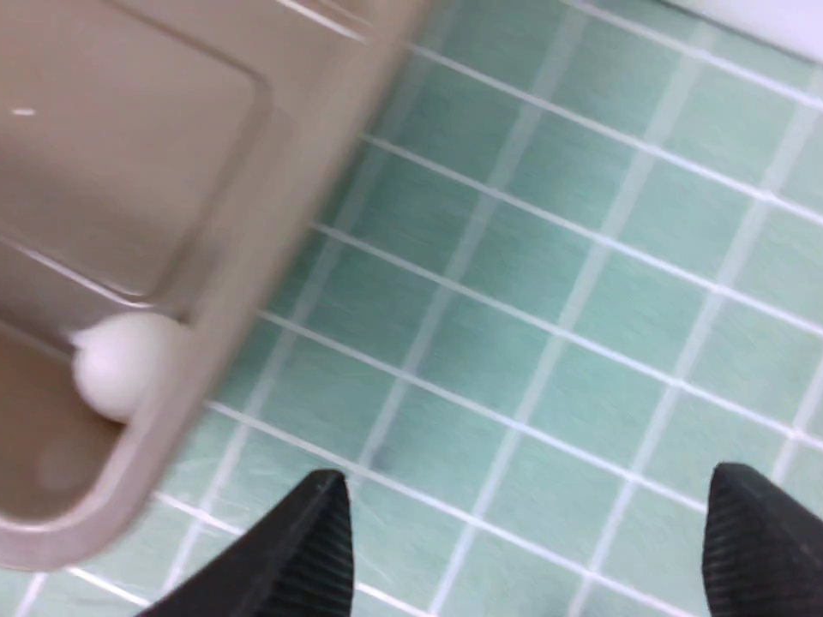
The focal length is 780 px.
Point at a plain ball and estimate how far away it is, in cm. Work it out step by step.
Pixel: (126, 350)
Edge pixels: (83, 399), (153, 313)
Size in the image = √((153 - 83)² + (399 - 313)²) = 111 px
Physical size ≈ 3.7 cm
Depth = focal length × physical size / size in the image = 780 × 3.7 / 111 = 26.0 cm
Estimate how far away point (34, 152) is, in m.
0.305
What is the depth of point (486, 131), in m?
0.305
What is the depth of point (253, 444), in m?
0.297
